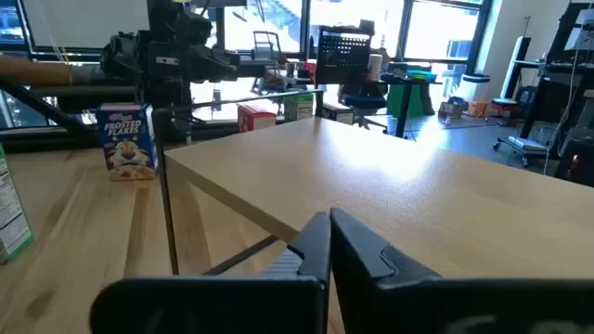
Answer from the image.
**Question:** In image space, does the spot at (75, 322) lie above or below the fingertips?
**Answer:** Below

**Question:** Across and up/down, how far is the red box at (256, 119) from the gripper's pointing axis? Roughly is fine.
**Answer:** 8 cm to the left / 4 cm down

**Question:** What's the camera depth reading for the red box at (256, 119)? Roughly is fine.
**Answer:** About 48 cm

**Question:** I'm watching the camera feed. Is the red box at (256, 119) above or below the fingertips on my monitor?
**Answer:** Above

